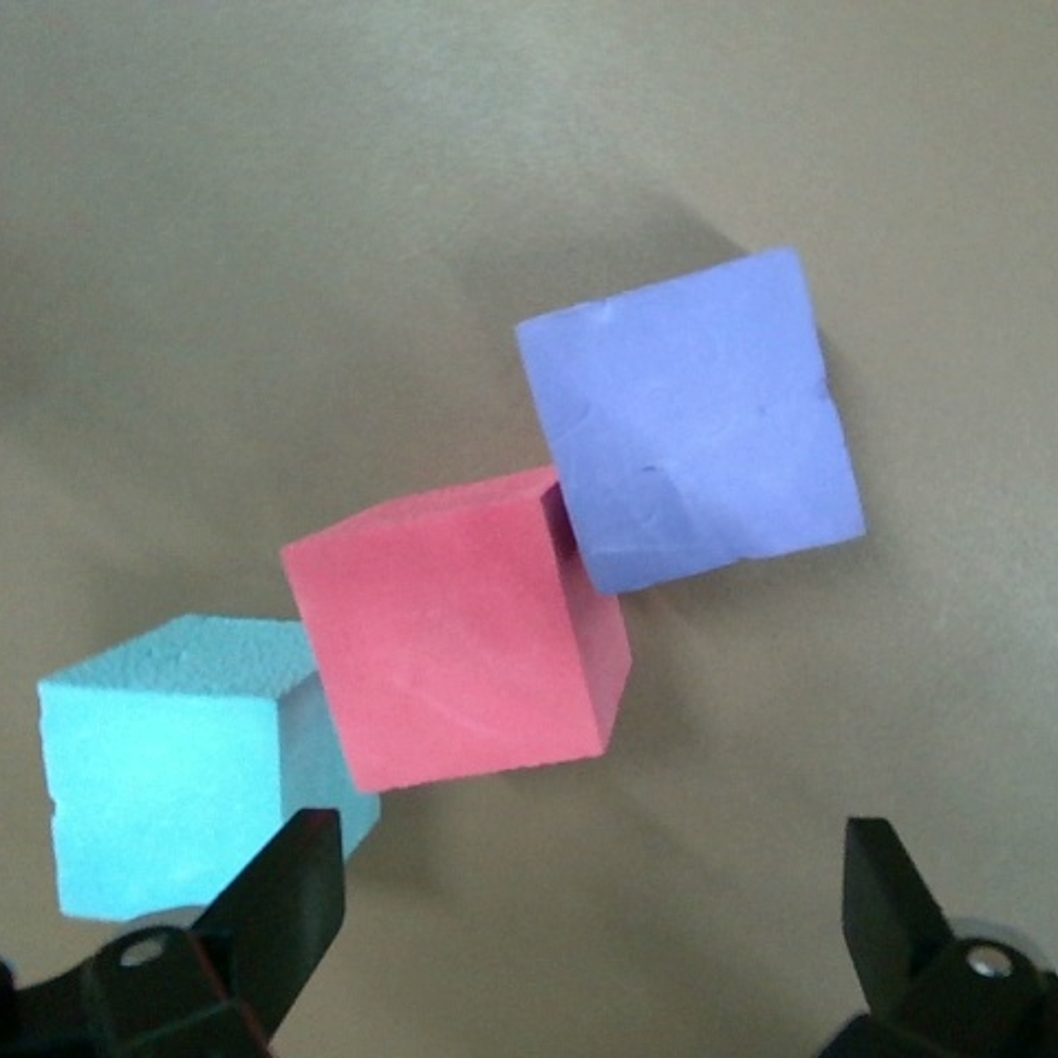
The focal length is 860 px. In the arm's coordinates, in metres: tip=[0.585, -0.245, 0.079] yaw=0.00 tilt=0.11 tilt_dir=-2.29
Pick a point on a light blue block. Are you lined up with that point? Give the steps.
Light blue block: at (688, 417)
Spot straight below the gripper: (634, 702)
Gap right in the image ≈ 0.018 m
Gap up in the image ≈ 0.083 m
Image right, in the arm's axes = (cos(yaw), sin(yaw)) = (cos(0.00), sin(0.00)) = (1.000, 0.000)
Image up, in the arm's axes = (-sin(yaw), cos(yaw)) = (0.000, 1.000)
Move = gap right * image right + gap up * image up = 0.018 * (1.000, 0.000) + 0.083 * (0.000, 1.000) = (0.018, 0.083) m
Goal = tip + move = (0.585, -0.245) + (0.018, 0.083) = (0.603, -0.162) m
Length of the move = sqrt(0.018^2 + 0.083^2) = 0.085 m
Lined up (within 0.02 m)? 0.085 >= 0.02, so no
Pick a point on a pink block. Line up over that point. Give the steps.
Pink block: at (472, 651)
Spot straight below the gripper: (634, 702)
Gap right in the image ≈ -0.029 m
Gap up in the image ≈ 0.034 m
Image right, in the arm's axes = (cos(yaw), sin(yaw)) = (cos(0.00), sin(0.00)) = (1.000, 0.000)
Image up, in the arm's axes = (-sin(yaw), cos(yaw)) = (0.000, 1.000)
Move = gap right * image right + gap up * image up = -0.029 * (1.000, 0.000) + 0.034 * (0.000, 1.000) = (-0.029, 0.034) m
Goal = tip + move = (0.585, -0.245) + (-0.029, 0.034) = (0.556, -0.211) m
Length of the move = sqrt((-0.029)^2 + 0.034^2) = 0.045 m
Lined up before the move (within 0.02 m)? 0.045 >= 0.02, so no
